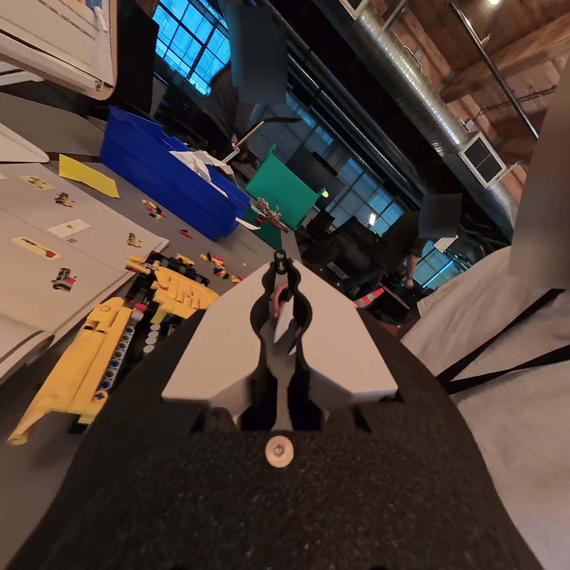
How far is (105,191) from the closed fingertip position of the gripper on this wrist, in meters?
0.41

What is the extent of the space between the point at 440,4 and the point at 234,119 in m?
2.85

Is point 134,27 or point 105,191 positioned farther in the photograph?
point 134,27

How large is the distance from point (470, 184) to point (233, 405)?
464.8 cm

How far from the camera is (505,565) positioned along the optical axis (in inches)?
1.45

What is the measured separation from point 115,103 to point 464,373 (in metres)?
1.38

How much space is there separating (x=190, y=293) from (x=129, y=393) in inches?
7.09

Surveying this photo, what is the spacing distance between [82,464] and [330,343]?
0.07 m

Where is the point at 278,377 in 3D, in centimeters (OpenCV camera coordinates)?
(-0.9, 13.0, 33.5)

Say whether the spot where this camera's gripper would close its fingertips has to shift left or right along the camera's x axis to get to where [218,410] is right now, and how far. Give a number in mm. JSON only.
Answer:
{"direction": "left", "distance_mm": 17}

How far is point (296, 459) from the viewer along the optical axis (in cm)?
4.9

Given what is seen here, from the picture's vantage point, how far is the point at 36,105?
18.57 inches

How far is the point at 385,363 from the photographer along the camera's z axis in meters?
0.07

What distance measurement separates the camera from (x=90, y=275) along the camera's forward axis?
25.1 cm

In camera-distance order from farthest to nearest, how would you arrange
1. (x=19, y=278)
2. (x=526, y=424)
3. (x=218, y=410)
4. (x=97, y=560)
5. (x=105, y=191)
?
(x=105, y=191) > (x=526, y=424) > (x=19, y=278) > (x=218, y=410) > (x=97, y=560)

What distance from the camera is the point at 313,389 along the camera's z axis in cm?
7.1

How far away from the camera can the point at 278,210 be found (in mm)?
1461

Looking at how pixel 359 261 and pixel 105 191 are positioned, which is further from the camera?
pixel 105 191

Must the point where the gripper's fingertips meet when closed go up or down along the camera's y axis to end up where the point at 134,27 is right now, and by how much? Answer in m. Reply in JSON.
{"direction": "up", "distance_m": 1.111}

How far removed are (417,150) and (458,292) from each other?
18.101 feet

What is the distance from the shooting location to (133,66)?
1.11 metres

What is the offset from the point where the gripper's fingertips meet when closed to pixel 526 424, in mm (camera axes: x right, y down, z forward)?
(245, 157, 90)

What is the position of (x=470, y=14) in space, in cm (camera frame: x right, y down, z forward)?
(200.4, -292.7, 258.9)

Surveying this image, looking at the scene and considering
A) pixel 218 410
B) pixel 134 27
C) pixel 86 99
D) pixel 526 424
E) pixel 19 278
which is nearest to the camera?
pixel 218 410

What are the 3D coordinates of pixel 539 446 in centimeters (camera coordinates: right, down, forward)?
(24.4, 15.5, 23.0)

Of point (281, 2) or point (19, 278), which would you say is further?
point (281, 2)

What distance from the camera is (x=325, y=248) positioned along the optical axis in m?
1.55
